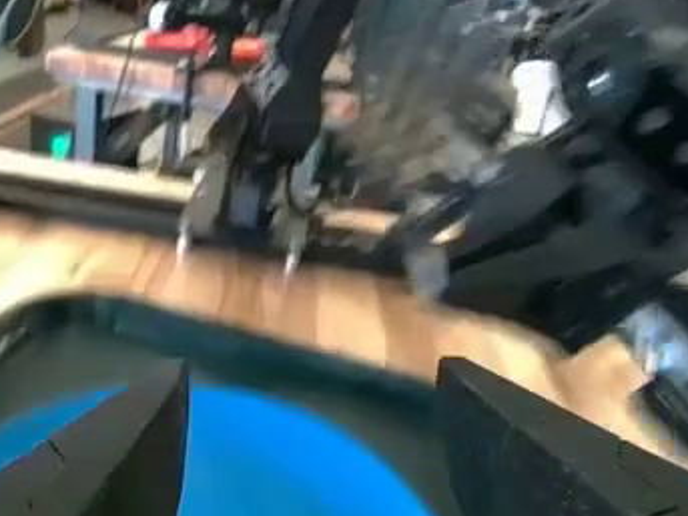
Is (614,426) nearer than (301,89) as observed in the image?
Yes

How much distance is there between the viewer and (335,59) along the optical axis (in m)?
0.56

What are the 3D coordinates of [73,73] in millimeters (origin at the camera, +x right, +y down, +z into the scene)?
(-665, -455, 1536)

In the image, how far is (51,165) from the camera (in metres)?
0.72

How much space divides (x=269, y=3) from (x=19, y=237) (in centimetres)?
120.1

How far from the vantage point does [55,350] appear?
42.6 centimetres

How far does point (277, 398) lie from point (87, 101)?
140.5 cm

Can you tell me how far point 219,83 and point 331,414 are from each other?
1287 mm

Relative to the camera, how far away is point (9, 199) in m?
0.61

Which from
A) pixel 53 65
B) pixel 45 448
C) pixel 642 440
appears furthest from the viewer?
pixel 53 65

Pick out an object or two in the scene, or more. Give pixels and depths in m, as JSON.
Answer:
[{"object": "plate", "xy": [297, 492], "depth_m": 0.351}]

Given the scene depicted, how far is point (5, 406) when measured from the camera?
1.192 feet

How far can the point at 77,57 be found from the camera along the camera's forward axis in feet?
5.00

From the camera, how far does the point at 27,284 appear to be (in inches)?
19.69

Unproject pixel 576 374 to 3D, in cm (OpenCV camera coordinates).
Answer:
(18.7, 9.5, 55.4)

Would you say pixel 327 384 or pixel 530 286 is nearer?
pixel 530 286

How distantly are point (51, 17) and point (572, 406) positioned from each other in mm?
5103

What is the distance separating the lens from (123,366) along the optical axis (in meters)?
0.43
